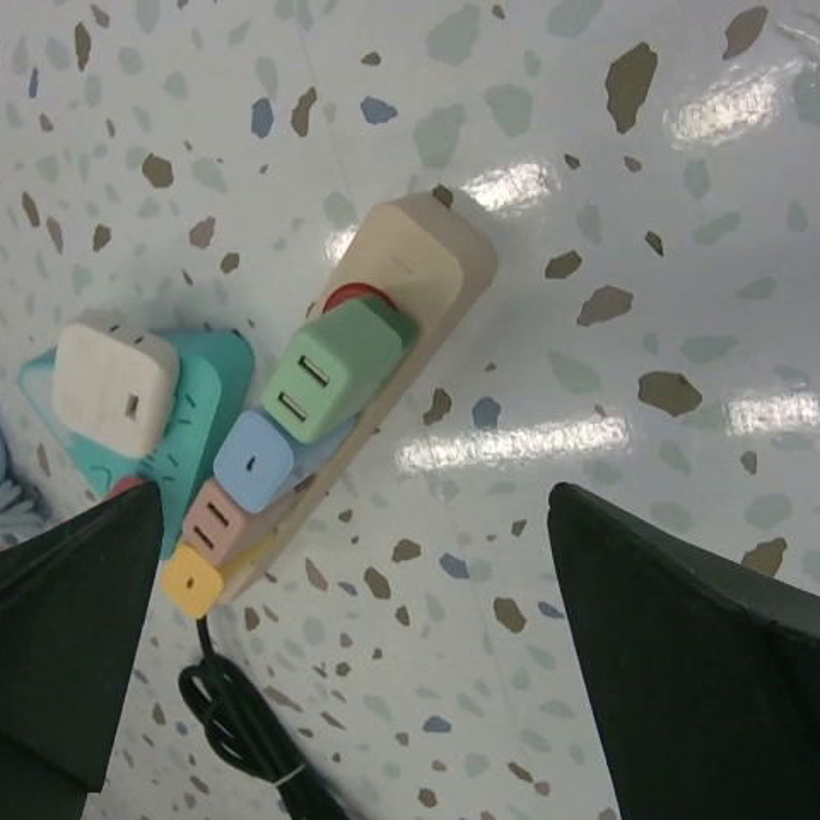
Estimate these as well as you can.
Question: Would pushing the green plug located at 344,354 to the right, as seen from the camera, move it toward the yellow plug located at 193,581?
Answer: No.

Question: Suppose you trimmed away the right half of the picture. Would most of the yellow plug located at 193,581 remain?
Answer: Yes.

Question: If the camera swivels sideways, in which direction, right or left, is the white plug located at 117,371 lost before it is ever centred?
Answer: Right.

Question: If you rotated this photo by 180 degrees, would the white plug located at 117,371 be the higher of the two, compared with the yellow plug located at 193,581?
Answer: No.

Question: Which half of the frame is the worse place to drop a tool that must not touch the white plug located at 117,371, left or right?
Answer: Left.

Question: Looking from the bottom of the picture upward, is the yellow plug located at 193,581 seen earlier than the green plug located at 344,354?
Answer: Yes.

